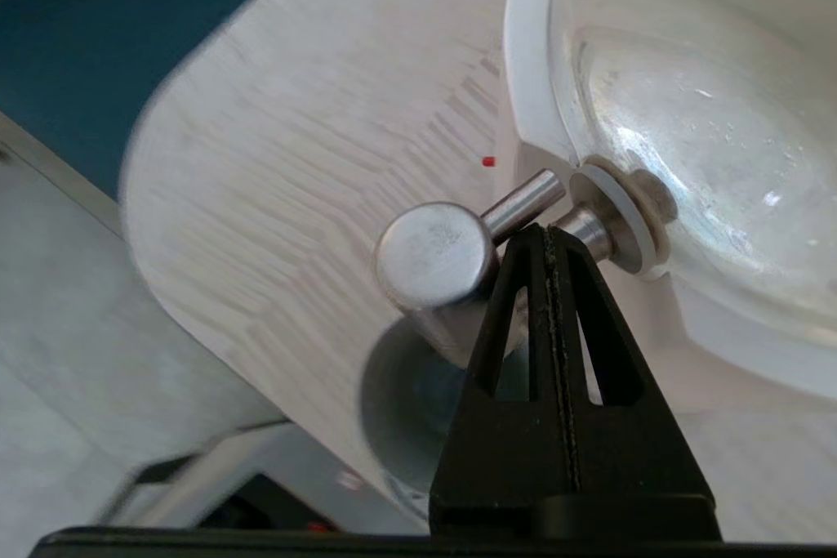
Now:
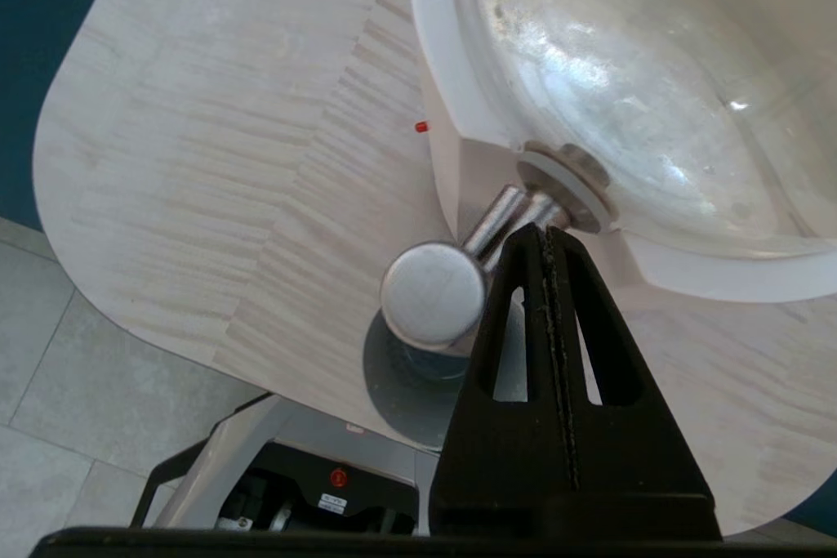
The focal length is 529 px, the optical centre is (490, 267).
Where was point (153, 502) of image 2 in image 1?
[129, 501]
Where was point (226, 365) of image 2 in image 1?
[236, 362]
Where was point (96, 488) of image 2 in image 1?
[85, 473]
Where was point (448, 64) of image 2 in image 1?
[525, 67]
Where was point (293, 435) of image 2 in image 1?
[285, 474]
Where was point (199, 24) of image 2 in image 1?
[318, 48]
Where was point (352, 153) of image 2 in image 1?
[419, 190]
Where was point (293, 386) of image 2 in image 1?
[293, 401]
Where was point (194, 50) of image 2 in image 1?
[306, 69]
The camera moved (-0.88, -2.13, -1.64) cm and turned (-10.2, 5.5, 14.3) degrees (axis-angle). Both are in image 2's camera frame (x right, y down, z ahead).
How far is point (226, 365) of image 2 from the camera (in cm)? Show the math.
Match in image 1: (236, 362)
Lens distortion: small
With the camera's turn undone = (236, 362) rotated by (10.2, -5.5, -14.3) degrees = (200, 337)
Disparity in y = 337 - 365 = -28 px
Pixels from centre = 337 - 267 = 70 px
Depth = (focal length * move down - pixels from centre * move ahead) / disparity = (529 * (-2.13) - 70 * (-1.64)) / (-28) = (-1126.77 - (-114.8)) / (-28) = -1011.97 / (-28) = 36.1 cm
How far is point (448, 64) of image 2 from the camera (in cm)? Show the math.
Match in image 1: (525, 67)
Lens distortion: small
With the camera's turn undone = (525, 67) rotated by (10.2, -5.5, -14.3) degrees = (408, -46)
Disparity in y = -46 - 64 = -110 px
Pixels from centre = -46 - 267 = -313 px
Depth = (focal length * move down - pixels from centre * move ahead) / disparity = (529 * (-2.13) - (-313) * (-1.64)) / (-110) = (-1126.77 - 513.32) / (-110) = -1640.09 / (-110) = 14.9 cm
